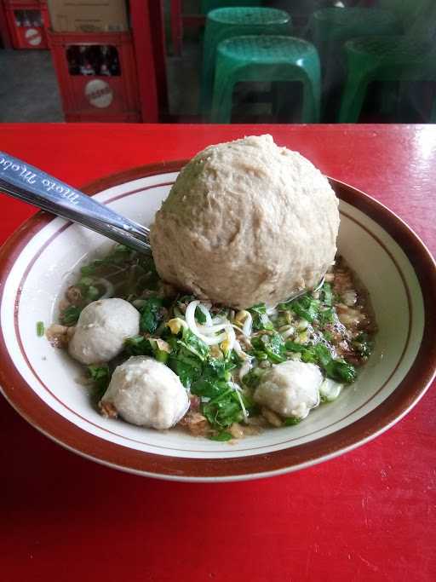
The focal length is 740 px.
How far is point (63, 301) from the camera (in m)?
1.164
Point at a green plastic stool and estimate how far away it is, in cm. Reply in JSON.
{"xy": [335, 39], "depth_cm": 275.9}
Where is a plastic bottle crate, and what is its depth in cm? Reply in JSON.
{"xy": [96, 76], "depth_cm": 242.7}
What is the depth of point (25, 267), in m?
1.081
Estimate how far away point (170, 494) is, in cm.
96.9
